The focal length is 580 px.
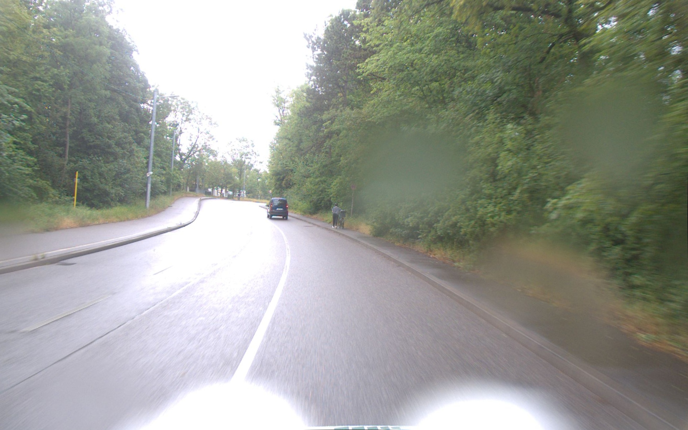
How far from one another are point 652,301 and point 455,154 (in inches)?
382

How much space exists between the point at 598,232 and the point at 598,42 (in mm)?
4294

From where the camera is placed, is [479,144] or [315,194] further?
[315,194]

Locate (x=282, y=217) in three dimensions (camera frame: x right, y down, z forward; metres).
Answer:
(-5.93, 0.48, 50.87)

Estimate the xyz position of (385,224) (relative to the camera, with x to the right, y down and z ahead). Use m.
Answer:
(1.71, 0.58, 27.45)

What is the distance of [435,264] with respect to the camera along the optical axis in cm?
1502

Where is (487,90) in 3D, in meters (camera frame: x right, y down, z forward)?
(3.94, -3.31, 16.57)

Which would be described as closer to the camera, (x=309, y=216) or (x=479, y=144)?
(x=479, y=144)

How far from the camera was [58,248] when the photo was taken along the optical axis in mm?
16858

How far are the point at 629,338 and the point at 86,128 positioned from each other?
41285mm

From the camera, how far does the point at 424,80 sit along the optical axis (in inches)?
856

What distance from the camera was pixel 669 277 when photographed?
7824 millimetres

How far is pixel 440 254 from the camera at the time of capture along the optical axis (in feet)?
58.2

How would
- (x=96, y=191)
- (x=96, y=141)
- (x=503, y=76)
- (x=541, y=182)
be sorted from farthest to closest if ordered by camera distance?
1. (x=96, y=141)
2. (x=96, y=191)
3. (x=503, y=76)
4. (x=541, y=182)

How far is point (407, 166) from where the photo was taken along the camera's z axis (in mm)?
23310

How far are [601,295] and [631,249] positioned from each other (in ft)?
5.53

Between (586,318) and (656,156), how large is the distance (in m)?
2.71

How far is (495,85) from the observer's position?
53.6ft

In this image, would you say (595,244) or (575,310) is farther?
(595,244)

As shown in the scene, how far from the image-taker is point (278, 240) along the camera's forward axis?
26.3 meters

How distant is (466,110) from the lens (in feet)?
54.0

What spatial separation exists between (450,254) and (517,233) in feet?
10.7

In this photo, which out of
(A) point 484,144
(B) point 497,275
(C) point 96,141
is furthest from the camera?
(C) point 96,141
